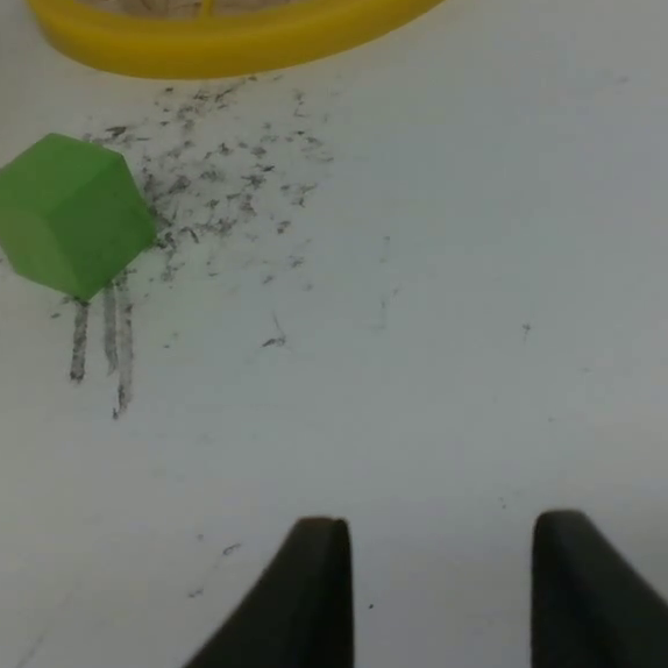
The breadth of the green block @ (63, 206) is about 4.8 cm.
